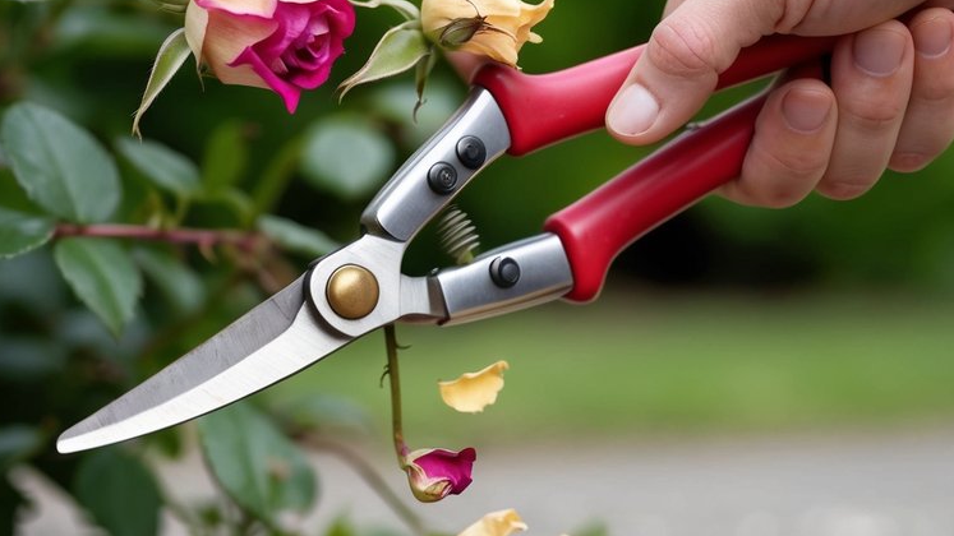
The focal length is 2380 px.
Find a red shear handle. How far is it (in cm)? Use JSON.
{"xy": [604, 74], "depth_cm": 59.4}
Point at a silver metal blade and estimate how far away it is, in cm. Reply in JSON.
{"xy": [216, 370], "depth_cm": 54.6}
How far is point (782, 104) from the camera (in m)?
0.612
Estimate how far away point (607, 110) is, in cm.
59.1
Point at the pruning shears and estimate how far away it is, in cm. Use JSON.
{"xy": [522, 264], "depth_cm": 57.2}
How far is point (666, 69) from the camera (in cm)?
58.5
